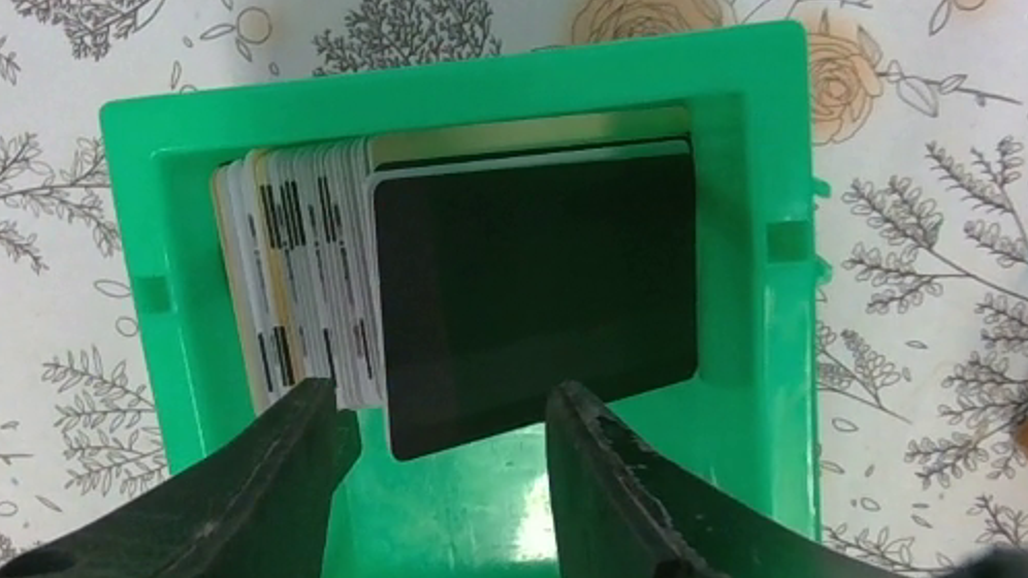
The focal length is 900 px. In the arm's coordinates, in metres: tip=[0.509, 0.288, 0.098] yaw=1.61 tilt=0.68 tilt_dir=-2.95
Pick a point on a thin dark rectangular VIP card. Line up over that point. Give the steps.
Thin dark rectangular VIP card: at (535, 265)
Going straight down, the gripper lands at: (459, 350)
Offset right in the image: about 0.015 m
Offset up in the image: about 0.015 m
Image right, in the arm's axes = (cos(yaw), sin(yaw)) = (cos(1.61), sin(1.61)) = (-0.039, 0.999)
Image up, in the arm's axes = (-sin(yaw), cos(yaw)) = (-0.999, -0.039)
Move = offset right * image right + offset up * image up = 0.015 * (-0.039, 0.999) + 0.015 * (-0.999, -0.039) = (-0.016, 0.014) m
New position = tip + move = (0.509, 0.288) + (-0.016, 0.014) = (0.493, 0.302) m
Distance to move = sqrt((-0.016)^2 + 0.014^2) = 0.021 m
Already lined up (within 0.02 m)? 0.021 >= 0.02, so no
